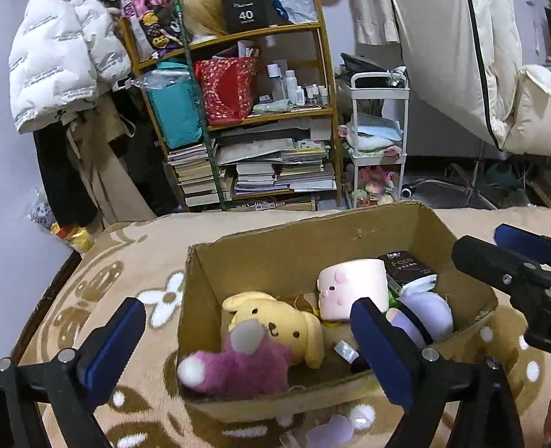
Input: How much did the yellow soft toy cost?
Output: Can't tell from the photo.
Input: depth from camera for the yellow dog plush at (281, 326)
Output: Roughly 225 millimetres.
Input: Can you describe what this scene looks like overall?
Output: An open box holding several soft toys and a few other items sits on a quilted surface with a flower pattern, with dark gripper parts reaching in from the edges. Behind it, a cluttered room has wooden shelves stacked with papers, bottles and bags. Coats and other clothes hang on both sides of the shelves.
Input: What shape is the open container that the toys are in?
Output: It is roughly rectangular with rounded corners.
